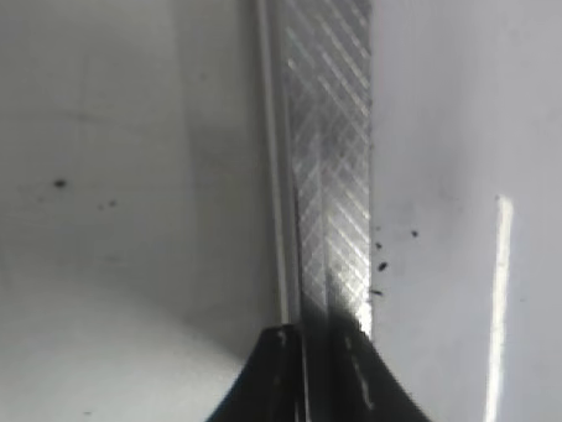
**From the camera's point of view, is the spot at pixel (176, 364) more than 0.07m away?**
yes

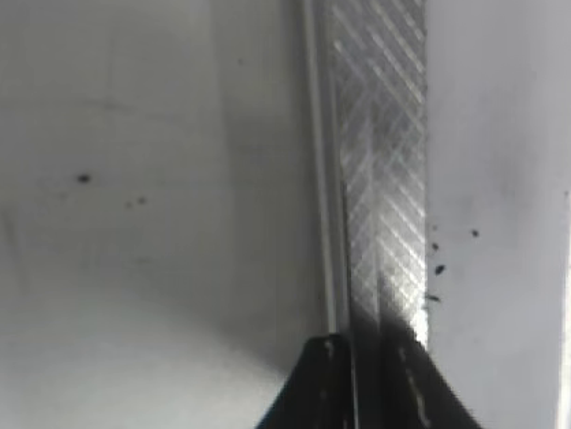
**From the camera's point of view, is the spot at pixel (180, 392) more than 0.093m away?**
yes

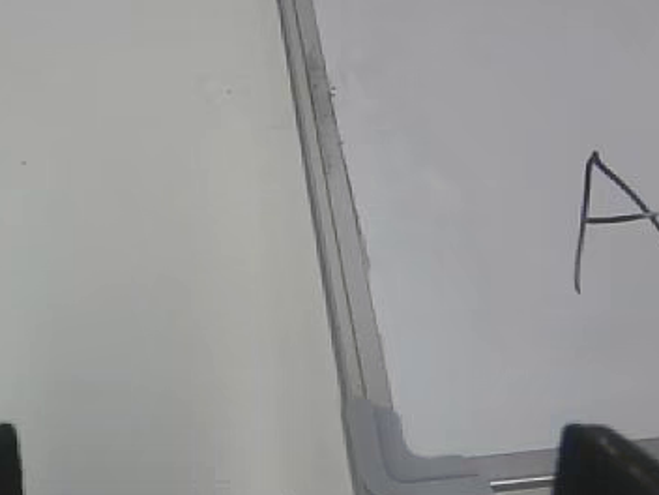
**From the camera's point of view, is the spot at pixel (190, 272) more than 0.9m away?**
no

